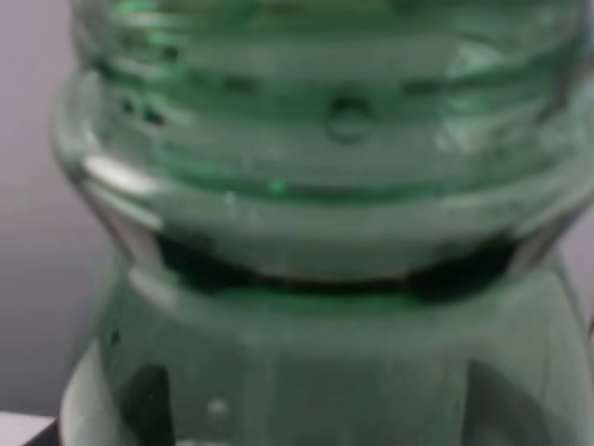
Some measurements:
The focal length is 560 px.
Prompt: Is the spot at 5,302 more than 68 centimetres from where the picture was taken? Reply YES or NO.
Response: NO

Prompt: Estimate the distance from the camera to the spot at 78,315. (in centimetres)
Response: 49.2

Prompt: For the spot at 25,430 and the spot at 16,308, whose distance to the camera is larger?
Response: spot at 16,308

